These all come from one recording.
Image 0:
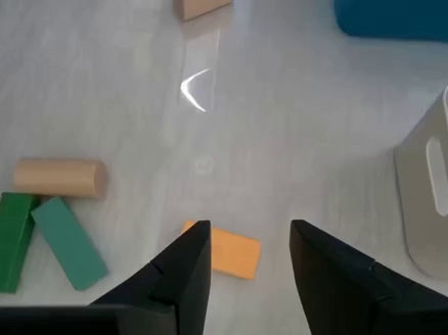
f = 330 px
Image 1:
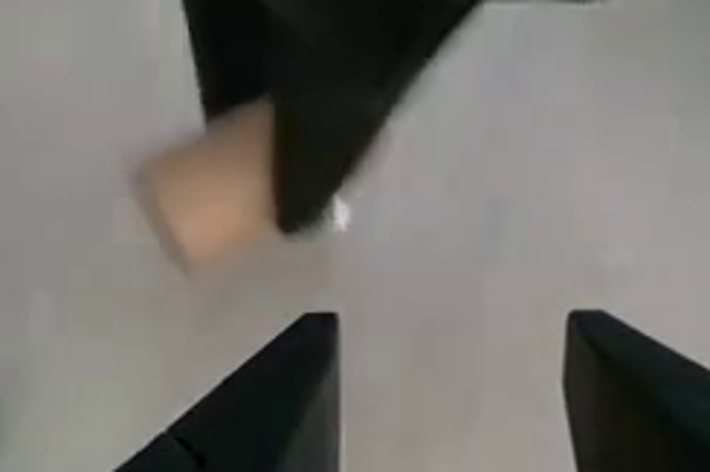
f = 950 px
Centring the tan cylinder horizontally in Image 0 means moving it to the right.
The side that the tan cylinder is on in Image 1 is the left.
